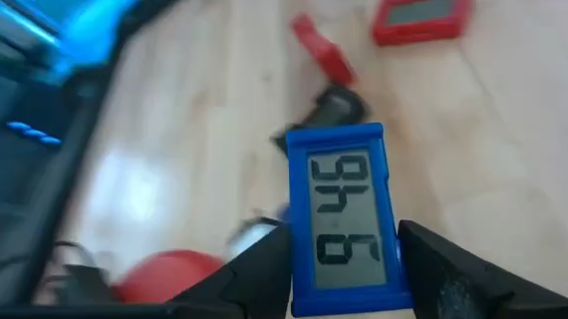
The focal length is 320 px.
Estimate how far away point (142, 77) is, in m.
0.47
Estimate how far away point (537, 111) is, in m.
0.16
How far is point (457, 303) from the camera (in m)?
0.07
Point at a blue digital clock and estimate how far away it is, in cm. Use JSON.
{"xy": [349, 275], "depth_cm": 9.5}
